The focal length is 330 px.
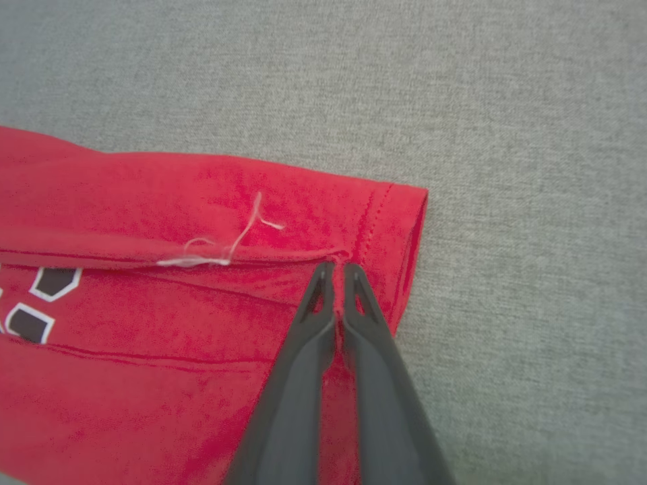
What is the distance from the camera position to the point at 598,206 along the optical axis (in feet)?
0.374

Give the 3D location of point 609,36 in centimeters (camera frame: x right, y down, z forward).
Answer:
(12.1, -8.7, 13.2)

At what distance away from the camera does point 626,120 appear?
120mm

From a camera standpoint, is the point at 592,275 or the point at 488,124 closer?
the point at 592,275

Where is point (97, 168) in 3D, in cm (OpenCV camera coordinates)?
(-10.2, -3.3, 14.8)

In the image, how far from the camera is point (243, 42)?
0.169 m

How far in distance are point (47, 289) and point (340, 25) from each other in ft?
0.611

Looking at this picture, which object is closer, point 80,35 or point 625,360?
point 625,360

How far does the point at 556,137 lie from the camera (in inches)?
4.86

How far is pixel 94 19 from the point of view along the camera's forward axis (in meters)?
0.205

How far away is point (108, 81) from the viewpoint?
0.183m

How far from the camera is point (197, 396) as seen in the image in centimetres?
11.9

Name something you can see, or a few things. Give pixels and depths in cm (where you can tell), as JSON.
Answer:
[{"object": "stitched hem", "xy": [377, 228], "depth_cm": 11.6}, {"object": "loose white thread", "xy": [224, 261]}]

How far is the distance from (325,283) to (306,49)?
0.125 metres

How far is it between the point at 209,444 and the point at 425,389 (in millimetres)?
76

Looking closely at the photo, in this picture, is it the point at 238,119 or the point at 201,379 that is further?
the point at 238,119

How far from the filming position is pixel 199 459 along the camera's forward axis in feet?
0.367

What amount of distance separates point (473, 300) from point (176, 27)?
20.9 cm
